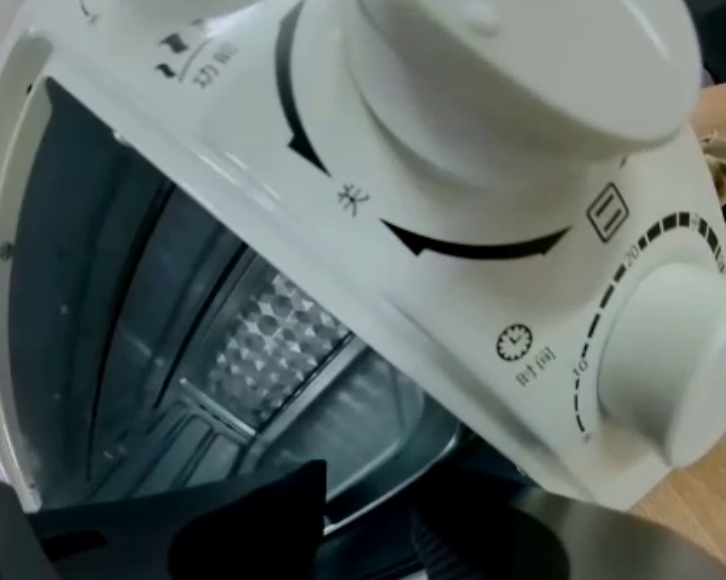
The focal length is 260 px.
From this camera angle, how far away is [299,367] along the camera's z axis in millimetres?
310

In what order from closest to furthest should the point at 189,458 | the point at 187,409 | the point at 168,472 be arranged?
the point at 168,472 < the point at 189,458 < the point at 187,409

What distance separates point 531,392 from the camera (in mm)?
37

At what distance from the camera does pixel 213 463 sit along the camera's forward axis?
0.858ft

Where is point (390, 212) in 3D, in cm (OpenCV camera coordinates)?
(0.3, -0.9, 3.2)

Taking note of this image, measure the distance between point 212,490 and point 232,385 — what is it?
0.137 meters

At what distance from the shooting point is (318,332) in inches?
11.83

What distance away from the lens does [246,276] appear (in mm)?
287

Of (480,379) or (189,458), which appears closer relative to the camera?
(480,379)

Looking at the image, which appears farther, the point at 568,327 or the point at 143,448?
the point at 143,448

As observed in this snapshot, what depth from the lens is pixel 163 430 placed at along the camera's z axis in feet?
0.815

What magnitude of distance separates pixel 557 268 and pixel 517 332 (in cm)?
1.1

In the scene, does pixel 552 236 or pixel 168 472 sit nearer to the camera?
pixel 552 236

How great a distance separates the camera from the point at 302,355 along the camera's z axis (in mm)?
307

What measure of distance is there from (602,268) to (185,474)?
378 millimetres

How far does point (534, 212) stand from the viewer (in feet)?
0.098

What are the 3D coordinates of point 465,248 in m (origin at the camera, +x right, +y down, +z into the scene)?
(0.013, -0.005, 0.032)

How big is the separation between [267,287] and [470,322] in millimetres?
283

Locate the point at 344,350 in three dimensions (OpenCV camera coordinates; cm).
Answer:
(-2.0, 6.5, 28.0)

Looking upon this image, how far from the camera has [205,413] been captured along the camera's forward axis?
0.312 meters

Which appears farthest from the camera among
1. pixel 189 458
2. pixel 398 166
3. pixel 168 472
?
pixel 189 458

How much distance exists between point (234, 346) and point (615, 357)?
1.140 ft
